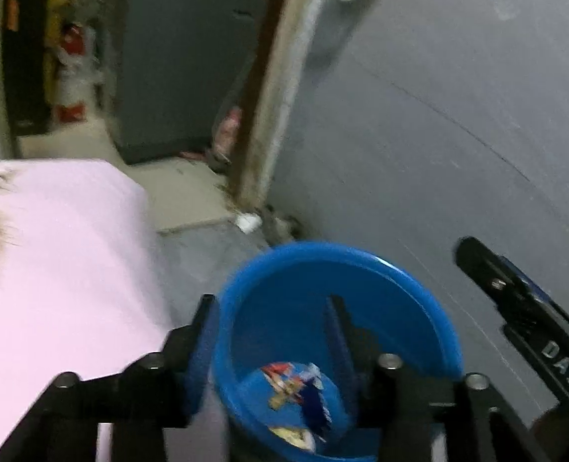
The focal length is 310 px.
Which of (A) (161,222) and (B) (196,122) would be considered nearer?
(A) (161,222)

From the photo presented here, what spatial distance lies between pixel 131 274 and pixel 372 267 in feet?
0.938

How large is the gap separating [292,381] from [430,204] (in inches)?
17.44

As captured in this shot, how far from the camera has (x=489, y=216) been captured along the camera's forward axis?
1.596 feet

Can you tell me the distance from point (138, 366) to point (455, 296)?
65.5 cm

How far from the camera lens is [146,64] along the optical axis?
2.571 feet

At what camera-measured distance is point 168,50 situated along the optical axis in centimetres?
79.1

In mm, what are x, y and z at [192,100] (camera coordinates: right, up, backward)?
(-320, 462, -974)

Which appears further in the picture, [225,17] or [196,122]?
[196,122]

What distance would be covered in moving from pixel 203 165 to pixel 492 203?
98.7 cm

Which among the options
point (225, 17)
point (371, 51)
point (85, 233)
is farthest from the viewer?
point (225, 17)

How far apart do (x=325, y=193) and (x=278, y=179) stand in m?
0.180

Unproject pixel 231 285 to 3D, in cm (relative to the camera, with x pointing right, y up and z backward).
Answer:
(-5.2, -5.4, -29.7)

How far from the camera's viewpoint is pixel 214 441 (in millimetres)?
128

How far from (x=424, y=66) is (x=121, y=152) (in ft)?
3.345

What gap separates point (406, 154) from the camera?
24.17 inches

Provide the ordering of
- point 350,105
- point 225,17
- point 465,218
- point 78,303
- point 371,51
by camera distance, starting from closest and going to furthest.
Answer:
point 78,303, point 465,218, point 371,51, point 350,105, point 225,17

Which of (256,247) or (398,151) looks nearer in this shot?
(398,151)

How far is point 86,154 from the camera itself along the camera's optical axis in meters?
1.011

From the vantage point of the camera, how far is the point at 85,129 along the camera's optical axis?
1.123 meters

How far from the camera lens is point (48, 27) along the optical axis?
0.787m

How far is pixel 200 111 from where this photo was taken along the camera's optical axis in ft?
3.361

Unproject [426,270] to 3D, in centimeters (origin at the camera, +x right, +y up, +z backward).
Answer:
(31.7, -8.8, -63.0)
